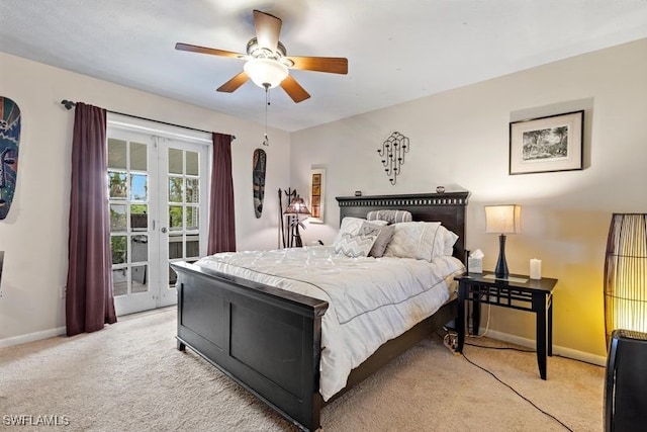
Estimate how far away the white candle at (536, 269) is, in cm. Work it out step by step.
Endpoints: (535, 258), (535, 279)
True span ≈ 18.6 cm
Span in the image = 279 − 258 = 21 px
Focal length ≈ 310 px
Distance = focal length × true span ÷ span in the image = 310 × 18.6 ÷ 21 = 274.6 cm
